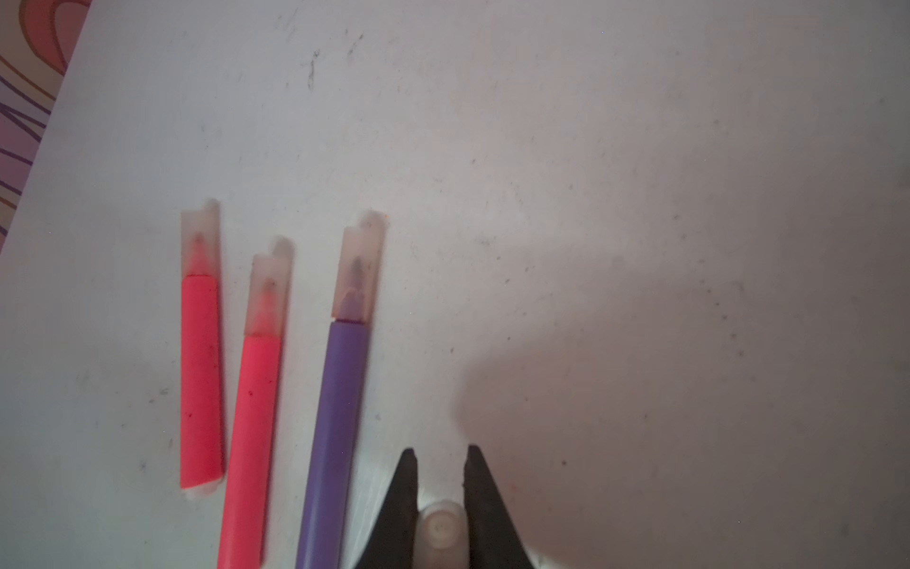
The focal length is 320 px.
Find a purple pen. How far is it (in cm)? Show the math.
Position in the image: (361, 243)
Opposite edges: (321, 388), (361, 394)
Apparent size = √((361 − 321)² + (394 − 388)²) = 40 px
Physical size ≈ 1.5 cm
Depth = focal length × physical size / apparent size = 320 × 1.5 / 40 = 12.0 cm
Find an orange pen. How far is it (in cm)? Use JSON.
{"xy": [260, 360], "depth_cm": 14.2}
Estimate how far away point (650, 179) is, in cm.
10.6
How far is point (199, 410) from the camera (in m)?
0.151
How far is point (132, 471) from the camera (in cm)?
17.6
